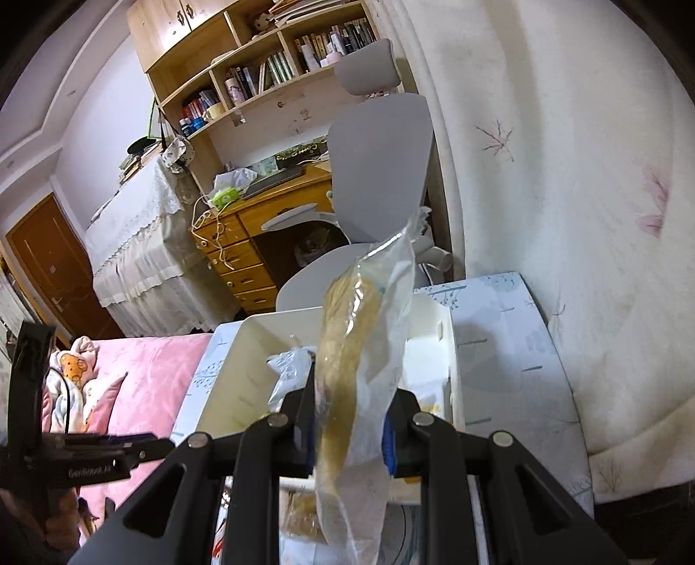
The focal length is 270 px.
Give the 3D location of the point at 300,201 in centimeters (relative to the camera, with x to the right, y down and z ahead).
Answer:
(-19.9, -40.6, 104.0)

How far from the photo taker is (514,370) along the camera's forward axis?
0.29m

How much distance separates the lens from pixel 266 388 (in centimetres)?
39.6

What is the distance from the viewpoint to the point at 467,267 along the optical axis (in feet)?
1.50

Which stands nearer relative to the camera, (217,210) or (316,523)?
(316,523)

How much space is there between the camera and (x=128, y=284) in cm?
138.9

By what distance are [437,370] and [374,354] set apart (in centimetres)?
27.9

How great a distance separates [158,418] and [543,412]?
2.902ft

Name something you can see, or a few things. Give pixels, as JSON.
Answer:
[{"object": "white curtain", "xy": [565, 174]}]

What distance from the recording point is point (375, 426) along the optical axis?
3.40 inches

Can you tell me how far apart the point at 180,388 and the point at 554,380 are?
0.86 metres

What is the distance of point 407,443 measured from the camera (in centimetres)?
7.5

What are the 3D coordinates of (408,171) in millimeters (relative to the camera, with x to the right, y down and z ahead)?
(149, -315, 593)

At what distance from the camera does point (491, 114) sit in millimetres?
233

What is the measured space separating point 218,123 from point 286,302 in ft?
4.14

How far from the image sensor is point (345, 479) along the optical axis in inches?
3.31

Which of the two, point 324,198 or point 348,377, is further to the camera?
point 324,198

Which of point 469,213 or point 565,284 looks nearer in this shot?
point 565,284
